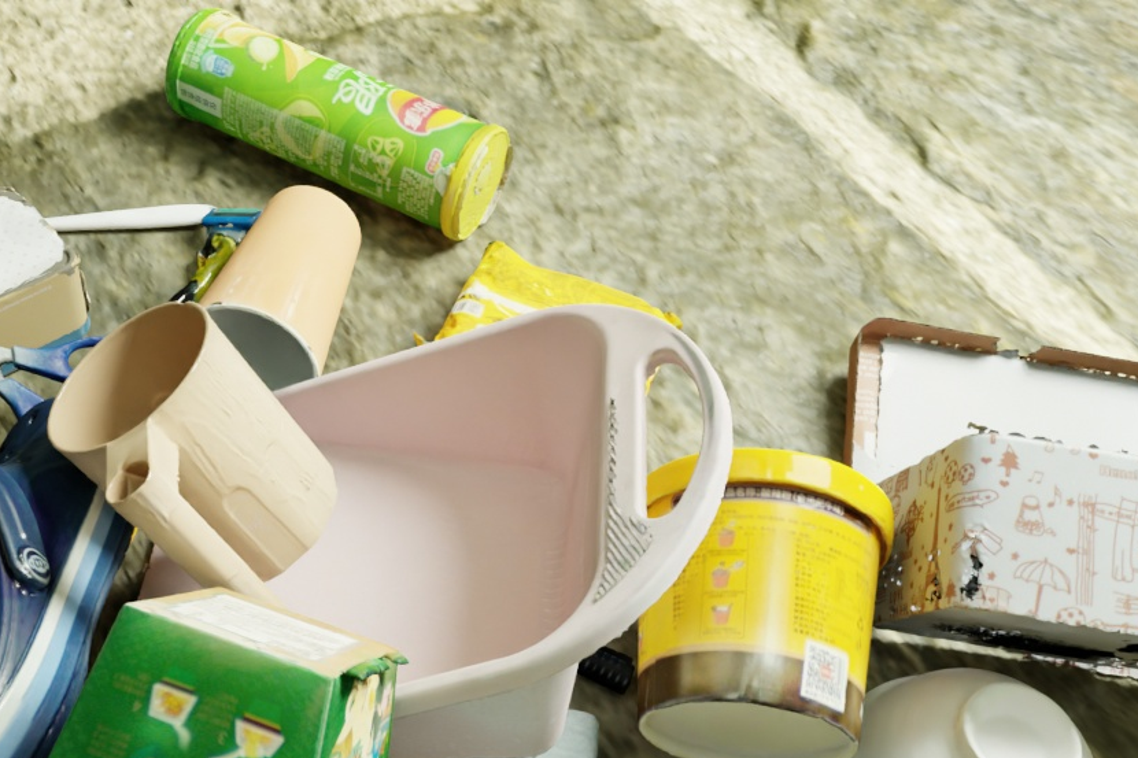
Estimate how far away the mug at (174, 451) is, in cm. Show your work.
Edge pixels: (96, 344), (301, 557)
Physical span ≈ 12.5 cm
Apparent span = √((301 − 96)² + (557 − 344)²) = 296 px
Focal length ≈ 1260 px
Depth = focal length × physical span ÷ apparent span = 1260 × 12.5 ÷ 296 = 53.2 cm
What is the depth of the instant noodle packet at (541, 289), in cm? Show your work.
Edge pixels: (434, 338), (682, 324)
Physical span ≈ 13.8 cm
Apparent span = √((682 − 434)² + (338 − 324)²) = 248 px
Depth = focal length × physical span ÷ apparent span = 1260 × 13.8 ÷ 248 = 70.1 cm
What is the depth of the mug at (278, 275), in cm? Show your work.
Edge pixels: (352, 210), (243, 356)
Physical span ≈ 10.1 cm
Apparent span = √((352 − 243)² + (356 − 210)²) = 182 px
Depth = focal length × physical span ÷ apparent span = 1260 × 10.1 ÷ 182 = 69.9 cm
